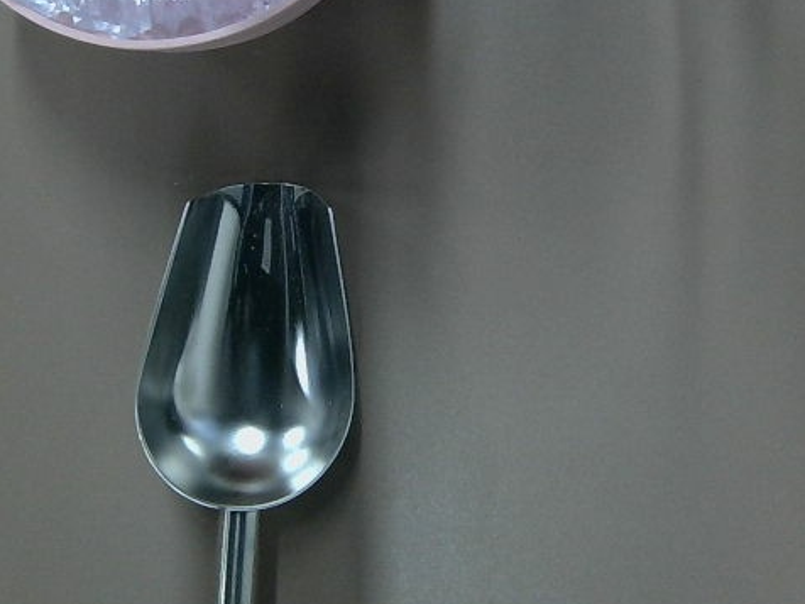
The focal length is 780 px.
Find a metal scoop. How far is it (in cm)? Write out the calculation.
Location: (247, 379)
Edge pixels: (137, 406), (352, 406)
Span in the image = 352 − 137 = 215 px
Actual span ≈ 9.6 cm
Distance = focal length × actual span / span in the image = 780 × 9.6 / 215 = 34.8 cm
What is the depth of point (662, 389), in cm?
36.7
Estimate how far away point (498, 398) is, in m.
0.373
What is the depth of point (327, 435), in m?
0.358
